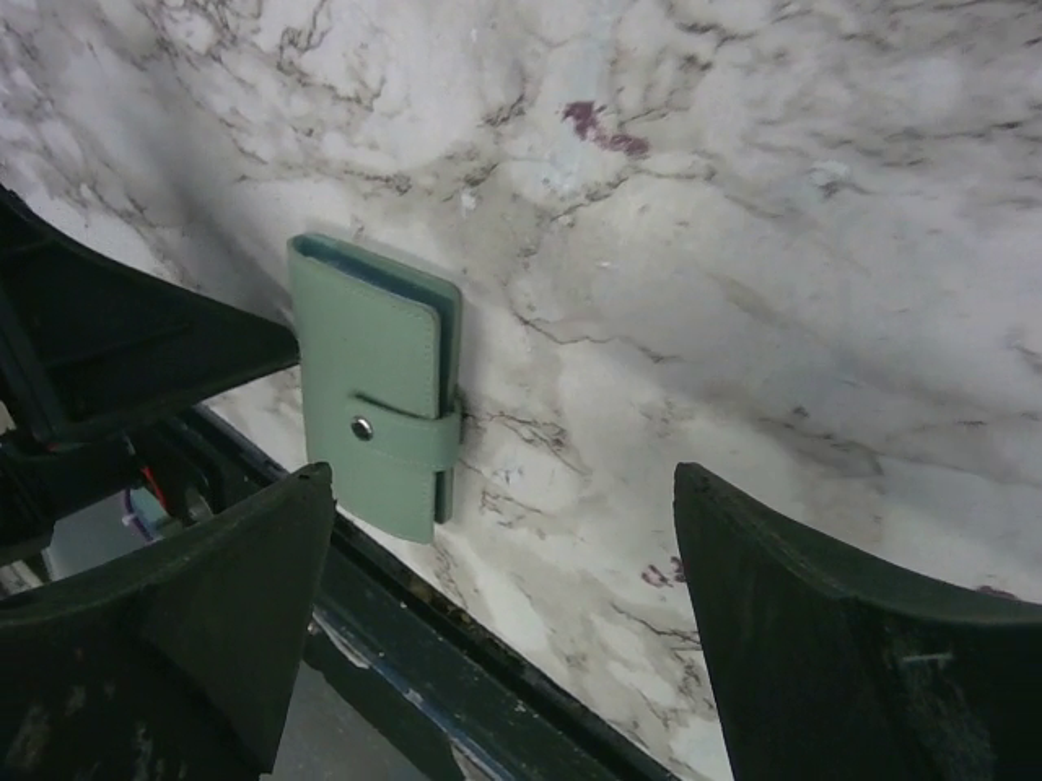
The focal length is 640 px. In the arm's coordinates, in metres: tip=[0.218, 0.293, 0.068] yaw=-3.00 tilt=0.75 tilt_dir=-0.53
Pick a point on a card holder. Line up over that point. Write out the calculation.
Card holder: at (378, 321)
Spot straight below the gripper: (615, 398)
Offset right in the image ~ -0.078 m
Offset up in the image ~ 0.015 m
Image right, in the arm's axes = (cos(yaw), sin(yaw)) = (cos(-3.00), sin(-3.00)) = (-0.990, -0.141)
Image up, in the arm's axes = (-sin(yaw), cos(yaw)) = (0.141, -0.990)
Move = offset right * image right + offset up * image up = -0.078 * (-0.990, -0.141) + 0.015 * (0.141, -0.990) = (0.079, -0.004) m
New position = tip + move = (0.218, 0.293) + (0.079, -0.004) = (0.297, 0.289) m
Length of the move = sqrt(0.079**2 + (-0.004)**2) = 0.079 m
Lined up already (within 0.02 m)? 0.079 >= 0.02, so no
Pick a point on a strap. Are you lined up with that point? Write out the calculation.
Strap: at (414, 440)
Spot straight below the gripper: (615, 398)
Offset right in the image ~ -0.067 m
Offset up in the image ~ -0.027 m
Image right, in the arm's axes = (cos(yaw), sin(yaw)) = (cos(-3.00), sin(-3.00)) = (-0.990, -0.141)
Image up, in the arm's axes = (-sin(yaw), cos(yaw)) = (0.141, -0.990)
Move = offset right * image right + offset up * image up = -0.067 * (-0.990, -0.141) + (-0.027) * (0.141, -0.990) = (0.063, 0.036) m
New position = tip + move = (0.218, 0.293) + (0.063, 0.036) = (0.281, 0.329) m
Length of the move = sqrt(0.063**2 + 0.036**2) = 0.073 m
Lined up (within 0.02 m)? 0.073 >= 0.02, so no
